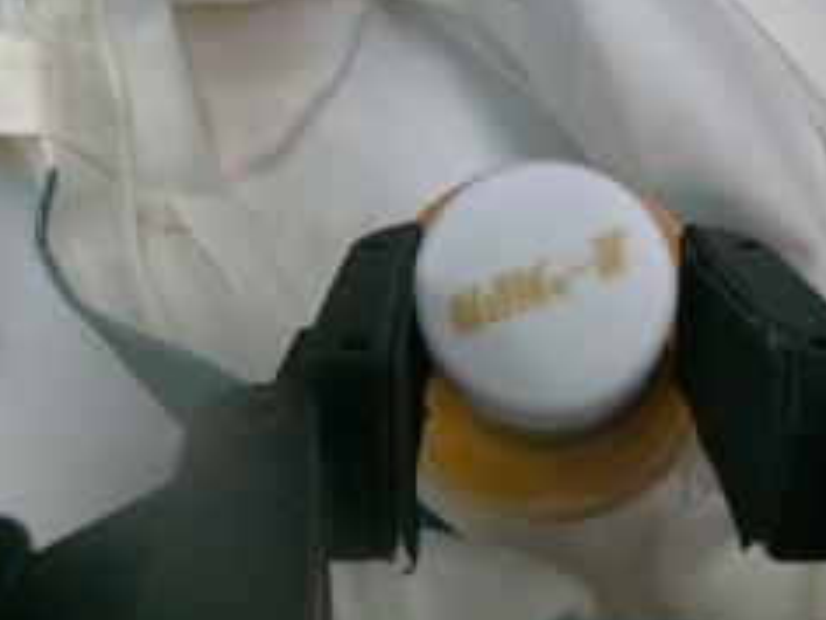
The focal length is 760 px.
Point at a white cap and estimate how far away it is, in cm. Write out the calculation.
Position in the image: (544, 271)
Endpoints: (544, 162), (544, 429)
Apparent size = 429 - 162 = 267 px
Real size ≈ 3.2 cm
Depth = focal length × real size / apparent size = 760 × 3.2 / 267 = 9.1 cm
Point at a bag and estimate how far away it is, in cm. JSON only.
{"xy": [334, 15], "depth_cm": 25.8}
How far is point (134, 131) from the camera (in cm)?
20.2
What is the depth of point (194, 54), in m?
0.25
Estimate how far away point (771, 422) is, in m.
0.07
